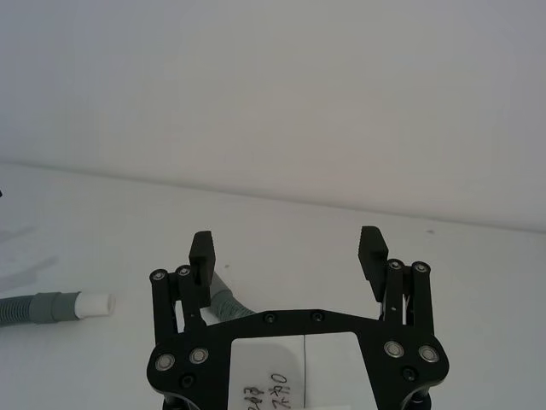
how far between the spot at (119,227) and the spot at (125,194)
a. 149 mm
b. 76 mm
b
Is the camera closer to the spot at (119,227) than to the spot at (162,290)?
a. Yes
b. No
b
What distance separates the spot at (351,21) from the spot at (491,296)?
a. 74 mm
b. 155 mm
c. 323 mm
c
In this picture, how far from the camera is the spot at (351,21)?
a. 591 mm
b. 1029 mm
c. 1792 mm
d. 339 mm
d
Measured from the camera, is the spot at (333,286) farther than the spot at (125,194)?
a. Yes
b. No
b
